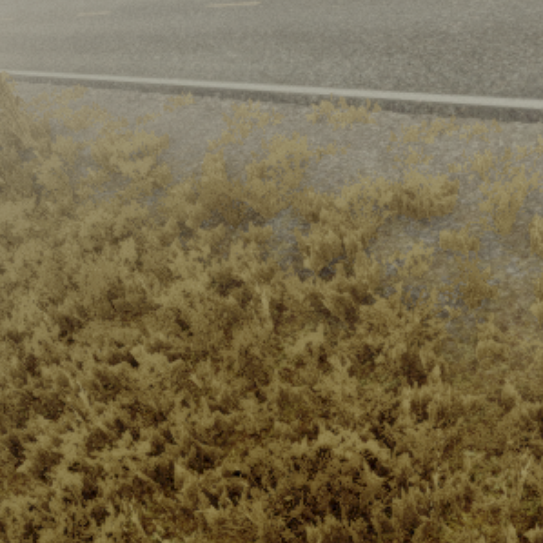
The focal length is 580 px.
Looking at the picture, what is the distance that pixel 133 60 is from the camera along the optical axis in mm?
13529

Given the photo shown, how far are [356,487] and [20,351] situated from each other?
14.2 ft

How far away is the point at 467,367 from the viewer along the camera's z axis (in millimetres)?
5090

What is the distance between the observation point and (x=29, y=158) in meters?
11.0

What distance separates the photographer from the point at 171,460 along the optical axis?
4766 millimetres

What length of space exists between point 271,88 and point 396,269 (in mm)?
5362

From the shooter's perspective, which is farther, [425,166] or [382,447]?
[425,166]

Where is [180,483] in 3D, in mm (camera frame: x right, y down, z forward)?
(-747, 1741, 4514)

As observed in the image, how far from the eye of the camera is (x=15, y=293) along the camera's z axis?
6999 mm

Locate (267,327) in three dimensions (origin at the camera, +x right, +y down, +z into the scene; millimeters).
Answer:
(-54, 566, 5596)

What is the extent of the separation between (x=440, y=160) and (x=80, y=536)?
233 inches

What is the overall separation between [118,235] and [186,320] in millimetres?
2143

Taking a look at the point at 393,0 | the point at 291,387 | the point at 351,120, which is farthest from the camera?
the point at 393,0

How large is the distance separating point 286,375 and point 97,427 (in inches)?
72.3

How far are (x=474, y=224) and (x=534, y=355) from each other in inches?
76.4

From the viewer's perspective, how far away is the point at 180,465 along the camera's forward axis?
463 centimetres

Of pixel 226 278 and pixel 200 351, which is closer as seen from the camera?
pixel 200 351

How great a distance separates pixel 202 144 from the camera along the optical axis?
31.6 ft

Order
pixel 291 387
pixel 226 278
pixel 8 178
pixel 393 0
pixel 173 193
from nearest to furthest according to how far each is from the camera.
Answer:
pixel 291 387 < pixel 226 278 < pixel 173 193 < pixel 8 178 < pixel 393 0

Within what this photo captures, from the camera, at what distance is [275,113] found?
32.3 ft

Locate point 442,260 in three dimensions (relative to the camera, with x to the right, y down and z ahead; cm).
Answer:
(167, -7, 606)

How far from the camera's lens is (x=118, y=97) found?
1244 centimetres

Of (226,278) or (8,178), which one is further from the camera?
(8,178)
